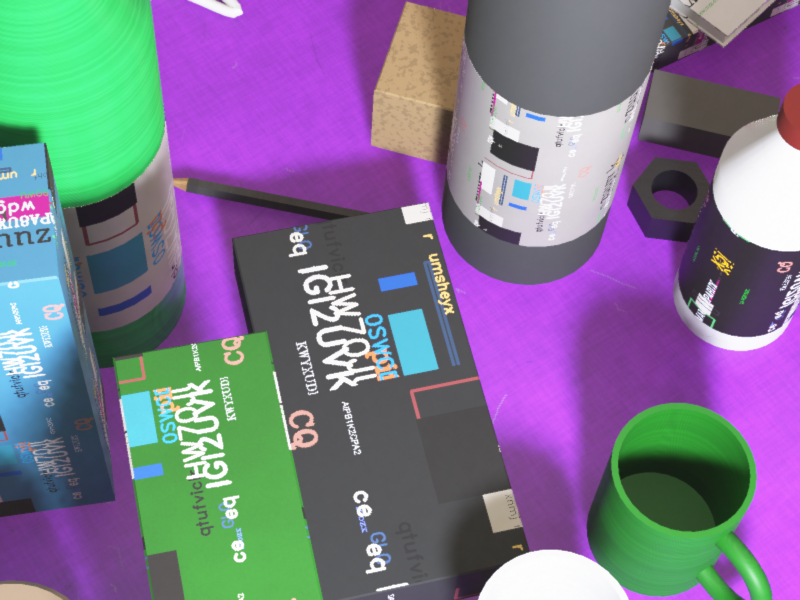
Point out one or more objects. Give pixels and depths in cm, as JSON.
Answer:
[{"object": "box", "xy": [419, 84], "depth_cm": 91.2}]

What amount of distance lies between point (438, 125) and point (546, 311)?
11.3 centimetres

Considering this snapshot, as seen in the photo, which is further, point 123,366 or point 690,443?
point 690,443

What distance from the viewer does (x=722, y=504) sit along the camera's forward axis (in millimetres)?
838

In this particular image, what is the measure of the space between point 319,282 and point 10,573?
204 mm

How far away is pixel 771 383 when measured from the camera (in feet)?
2.944

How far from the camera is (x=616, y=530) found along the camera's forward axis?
0.802m

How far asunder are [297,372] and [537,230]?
0.139 m

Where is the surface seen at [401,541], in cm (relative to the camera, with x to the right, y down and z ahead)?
(0.1, 11.1, 80.8)

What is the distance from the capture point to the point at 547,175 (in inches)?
32.46

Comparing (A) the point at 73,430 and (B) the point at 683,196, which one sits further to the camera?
(B) the point at 683,196

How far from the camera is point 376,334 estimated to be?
85.8cm

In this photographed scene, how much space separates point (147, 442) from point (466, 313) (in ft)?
1.009

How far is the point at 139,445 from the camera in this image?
0.630 metres

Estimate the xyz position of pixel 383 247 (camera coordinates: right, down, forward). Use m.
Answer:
(-0.008, -0.026, 0.882)

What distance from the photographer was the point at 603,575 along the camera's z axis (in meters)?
0.762

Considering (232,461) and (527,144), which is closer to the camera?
(232,461)

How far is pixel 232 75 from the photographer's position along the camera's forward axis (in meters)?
0.973
